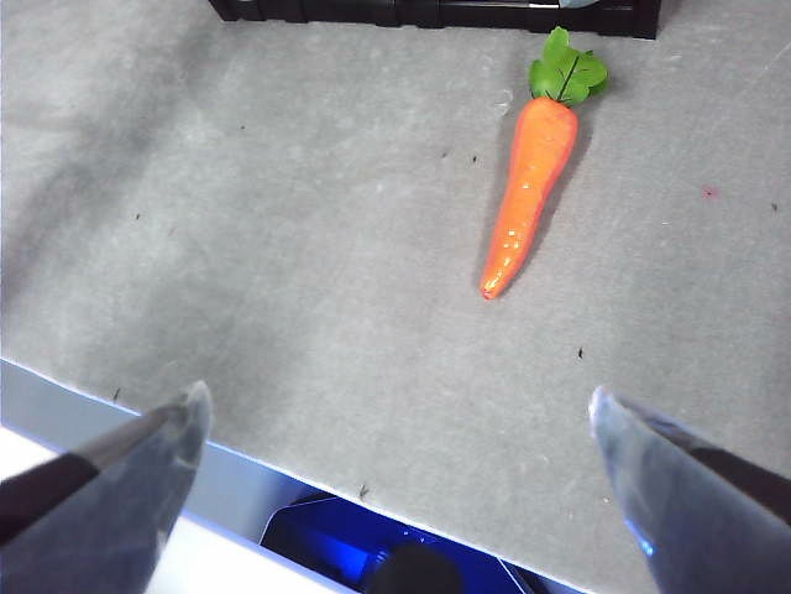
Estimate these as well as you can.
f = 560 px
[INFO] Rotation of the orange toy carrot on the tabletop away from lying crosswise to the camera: 59°
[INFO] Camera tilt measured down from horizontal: 64°
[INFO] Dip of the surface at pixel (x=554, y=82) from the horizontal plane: 52°
